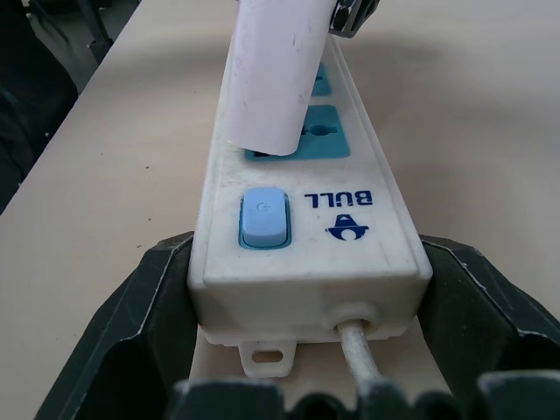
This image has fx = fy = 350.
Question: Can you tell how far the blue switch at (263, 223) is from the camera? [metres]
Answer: 0.083 m.

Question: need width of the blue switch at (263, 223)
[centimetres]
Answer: 1.1 cm.

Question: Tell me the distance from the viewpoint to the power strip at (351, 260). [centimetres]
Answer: 7.9 cm.

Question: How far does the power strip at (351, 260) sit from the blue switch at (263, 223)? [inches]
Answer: 0.9 in.

